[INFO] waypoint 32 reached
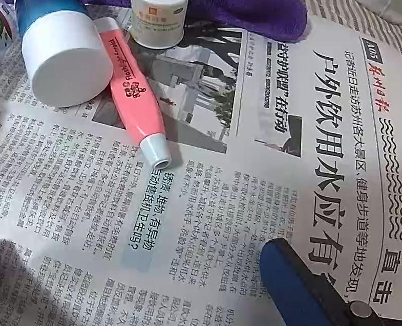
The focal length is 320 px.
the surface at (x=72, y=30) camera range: 10.7 cm
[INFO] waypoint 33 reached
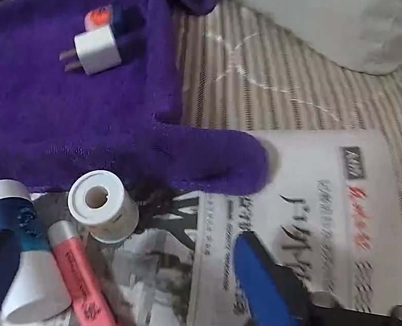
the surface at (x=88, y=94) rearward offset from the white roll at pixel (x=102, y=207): 7.3 cm
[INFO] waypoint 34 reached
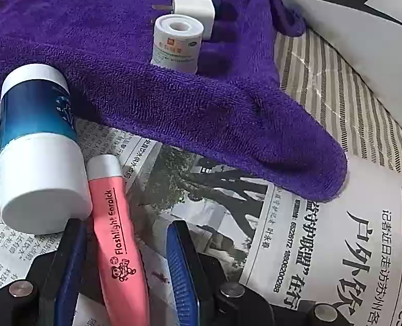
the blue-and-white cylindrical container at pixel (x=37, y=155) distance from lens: 9.9 cm
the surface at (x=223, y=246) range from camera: 12.9 cm
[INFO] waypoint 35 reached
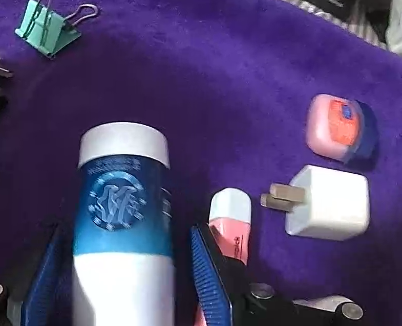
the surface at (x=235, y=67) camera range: 17.7 cm
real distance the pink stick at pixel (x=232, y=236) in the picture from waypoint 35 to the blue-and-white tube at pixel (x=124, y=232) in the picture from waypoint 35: 4.6 cm
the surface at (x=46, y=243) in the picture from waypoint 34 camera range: 11.3 cm
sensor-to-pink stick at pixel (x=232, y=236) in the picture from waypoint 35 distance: 12.2 cm
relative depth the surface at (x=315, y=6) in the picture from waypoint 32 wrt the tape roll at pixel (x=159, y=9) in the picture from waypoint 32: 7.5 cm
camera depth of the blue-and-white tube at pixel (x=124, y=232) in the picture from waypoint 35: 9.4 cm
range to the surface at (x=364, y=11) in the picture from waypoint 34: 20.5 cm
